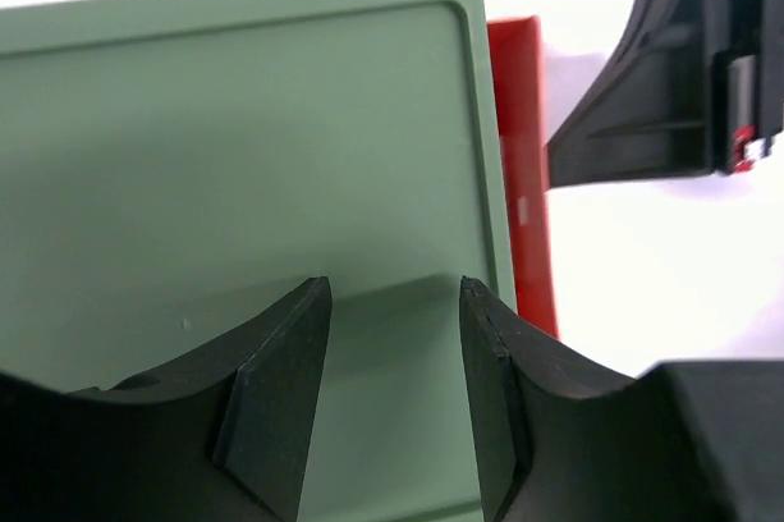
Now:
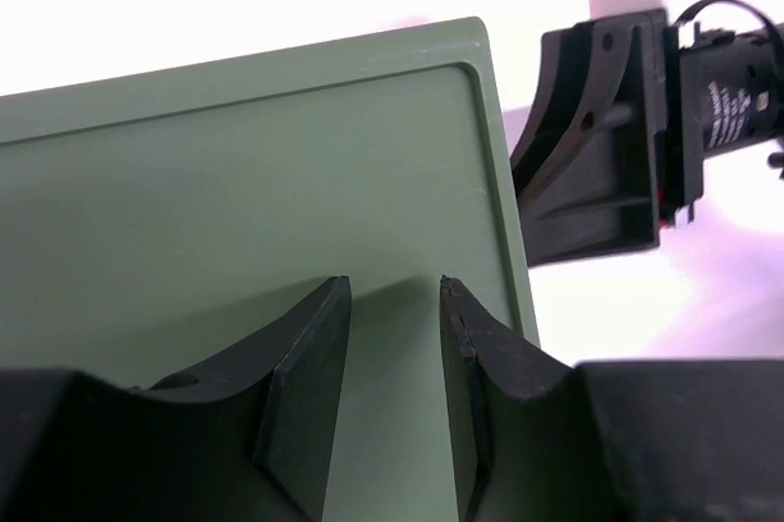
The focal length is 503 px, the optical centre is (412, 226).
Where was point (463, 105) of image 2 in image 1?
[451, 47]
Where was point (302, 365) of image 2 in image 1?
on the gripper
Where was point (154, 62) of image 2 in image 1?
hidden
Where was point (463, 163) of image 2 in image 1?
[448, 108]
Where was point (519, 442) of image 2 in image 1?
on the gripper
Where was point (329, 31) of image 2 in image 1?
out of view
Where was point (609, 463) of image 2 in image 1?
on the gripper
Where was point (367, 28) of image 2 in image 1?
out of view
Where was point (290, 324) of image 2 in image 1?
on the gripper
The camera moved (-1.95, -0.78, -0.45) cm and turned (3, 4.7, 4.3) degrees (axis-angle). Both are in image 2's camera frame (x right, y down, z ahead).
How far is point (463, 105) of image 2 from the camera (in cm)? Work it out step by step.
In image 1: (451, 47)
Lens distortion: small
Without the rotation = (451, 47) rotated by (-3, -4.7, -4.3) degrees = (397, 76)
Parallax in x = 397 - 463 = -66 px
Pixels from centre = 397 - 412 = -15 px
Depth = (focal length * move right - pixels from centre * move ahead) / parallax = (503 * (-1.95) - (-15) * (-0.45)) / (-66) = (-980.85 - 6.75) / (-66) = -987.6 / (-66) = 15.0 cm
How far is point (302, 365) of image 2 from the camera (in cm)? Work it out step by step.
In image 1: it moves with the camera, so can't triangulate
Depth by eye: about 9.3 cm
